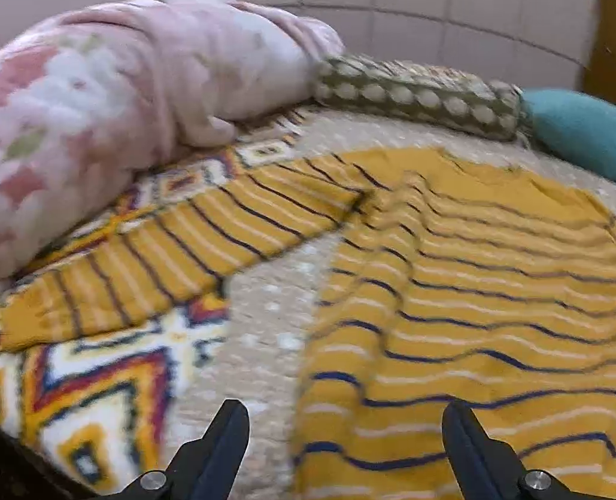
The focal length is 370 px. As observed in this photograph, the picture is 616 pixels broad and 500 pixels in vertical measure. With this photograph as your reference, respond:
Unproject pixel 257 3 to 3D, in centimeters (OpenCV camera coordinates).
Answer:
(-35.9, -159.7, 197.0)

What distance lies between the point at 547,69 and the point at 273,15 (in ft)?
6.42

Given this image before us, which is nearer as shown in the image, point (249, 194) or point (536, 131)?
point (249, 194)

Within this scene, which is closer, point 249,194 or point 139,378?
point 139,378

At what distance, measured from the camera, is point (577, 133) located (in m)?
0.52

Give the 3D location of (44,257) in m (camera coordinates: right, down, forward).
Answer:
(-0.301, -0.006, 0.343)

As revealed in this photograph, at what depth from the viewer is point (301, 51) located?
0.65 meters

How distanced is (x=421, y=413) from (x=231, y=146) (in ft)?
1.64

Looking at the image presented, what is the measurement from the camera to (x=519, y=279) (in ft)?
0.99

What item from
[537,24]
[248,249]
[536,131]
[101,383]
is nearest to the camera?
[101,383]

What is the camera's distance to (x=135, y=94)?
1.301ft

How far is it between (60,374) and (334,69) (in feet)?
2.21

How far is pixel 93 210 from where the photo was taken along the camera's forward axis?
0.40 meters

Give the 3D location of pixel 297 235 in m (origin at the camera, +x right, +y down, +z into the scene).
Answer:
(-0.009, -0.014, 0.343)

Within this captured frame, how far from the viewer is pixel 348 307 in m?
0.24

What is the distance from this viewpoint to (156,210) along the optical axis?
0.39m

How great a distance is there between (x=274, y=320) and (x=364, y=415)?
105mm

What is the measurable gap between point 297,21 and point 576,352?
0.76 m

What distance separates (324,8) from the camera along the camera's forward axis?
190.5 centimetres

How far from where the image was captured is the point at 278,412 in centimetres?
19.8

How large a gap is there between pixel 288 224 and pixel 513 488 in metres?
0.32

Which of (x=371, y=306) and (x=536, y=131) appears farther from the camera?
(x=536, y=131)

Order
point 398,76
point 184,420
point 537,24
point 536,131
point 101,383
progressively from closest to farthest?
point 184,420, point 101,383, point 536,131, point 398,76, point 537,24
